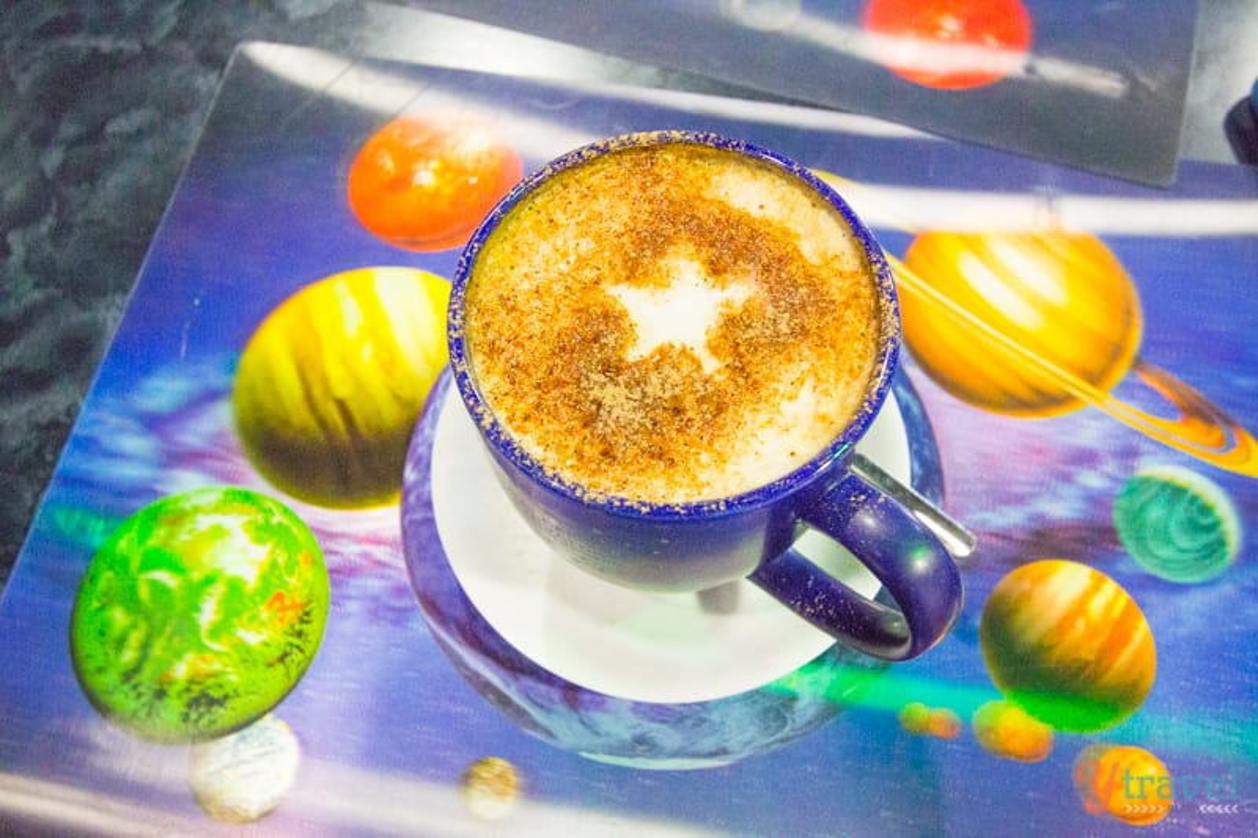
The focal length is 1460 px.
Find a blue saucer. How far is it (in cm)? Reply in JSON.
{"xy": [620, 632], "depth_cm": 36.9}
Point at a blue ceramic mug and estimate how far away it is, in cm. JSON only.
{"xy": [750, 513], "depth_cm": 31.6}
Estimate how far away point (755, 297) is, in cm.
35.7
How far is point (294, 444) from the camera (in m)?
0.42
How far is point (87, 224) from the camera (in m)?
0.49
